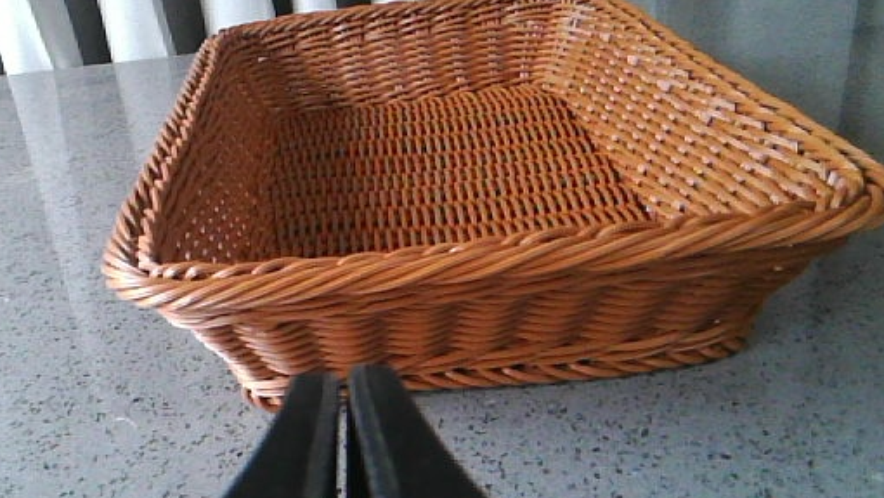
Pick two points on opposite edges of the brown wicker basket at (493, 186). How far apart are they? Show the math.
Real span ≈ 24.4 cm
Edge pixels: (117, 223), (865, 154)
Span in pixels = sqrt((865 - 117)^2 + (223 - 154)^2) = 751 px
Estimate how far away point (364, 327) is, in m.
0.26
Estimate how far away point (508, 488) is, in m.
0.25
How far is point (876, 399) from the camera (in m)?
0.27
